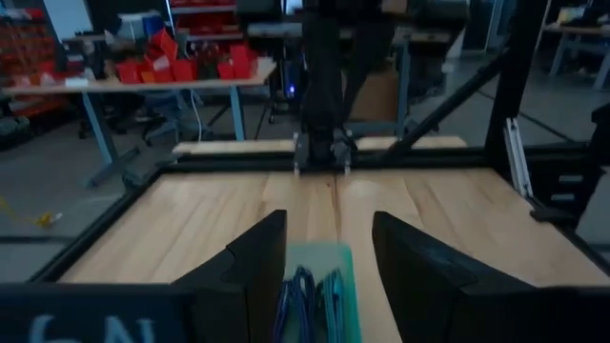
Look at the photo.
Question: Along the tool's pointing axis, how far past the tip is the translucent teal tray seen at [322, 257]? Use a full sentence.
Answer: Measured along the approach axis, the fingertips are short of the translucent teal tray seen at [322, 257] by 21.6 centimetres.

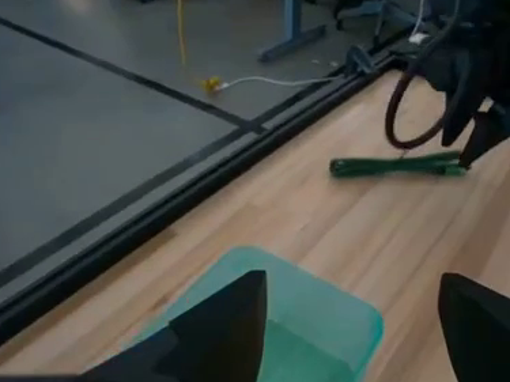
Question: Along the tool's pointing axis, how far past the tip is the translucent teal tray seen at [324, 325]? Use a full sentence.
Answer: Measured along the approach axis, the fingertips are short of the translucent teal tray seen at [324, 325] by 19.0 centimetres.

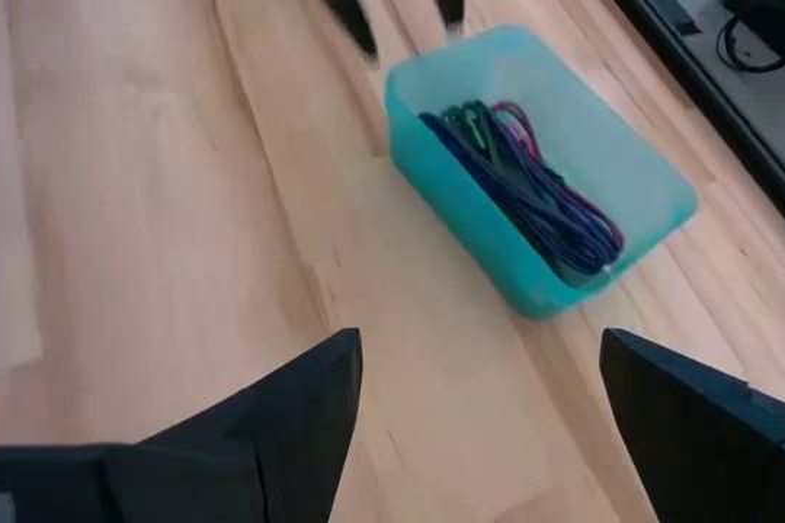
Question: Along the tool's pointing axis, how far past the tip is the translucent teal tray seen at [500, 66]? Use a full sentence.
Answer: Measured along the approach axis, the fingertips are short of the translucent teal tray seen at [500, 66] by 28.4 centimetres.

